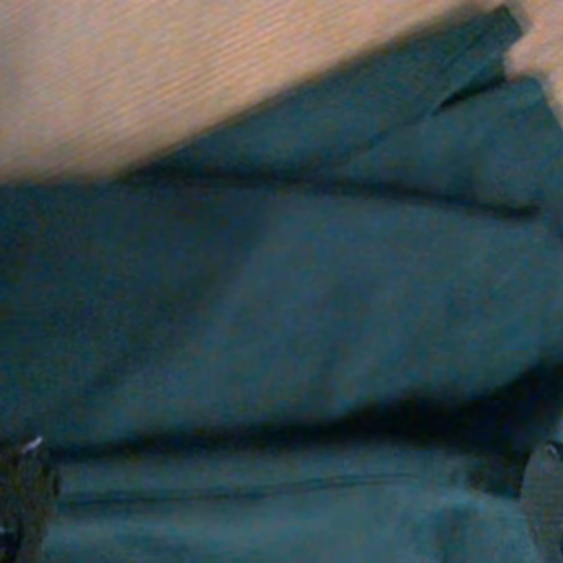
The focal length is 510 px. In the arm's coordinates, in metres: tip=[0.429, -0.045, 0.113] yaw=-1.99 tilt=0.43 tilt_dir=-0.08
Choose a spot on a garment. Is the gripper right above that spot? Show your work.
Garment: pixel (279, 322)
Going straight down, the gripper lands at: (333, 355)
Error right in the image ~ -0.024 m
Error up in the image ~ 0.014 m
Image right, in the arm's axes = (cos(yaw), sin(yaw)) = (cos(-1.99), sin(-1.99)) = (-0.407, -0.913)
Image up, in the arm's axes = (-sin(yaw), cos(yaw)) = (0.913, -0.407)
Move = error right * image right + error up * image up = -0.024 * (-0.407, -0.913) + 0.014 * (0.913, -0.407) = (0.023, 0.016) m
Target = tip + move = (0.429, -0.045) + (0.023, 0.016) = (0.452, -0.029) m
Length of the move = sqrt(0.023**2 + 0.016**2) = 0.028 m
Lined up (within 0.02 m)? 0.028 >= 0.02, so no
